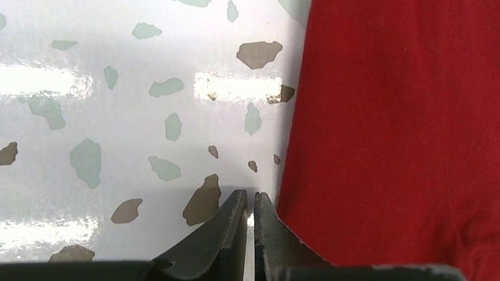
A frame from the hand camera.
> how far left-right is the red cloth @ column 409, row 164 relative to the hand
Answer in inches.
About 3.1in to the right, I think.
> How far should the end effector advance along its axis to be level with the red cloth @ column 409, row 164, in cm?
The red cloth @ column 409, row 164: 2.2cm.
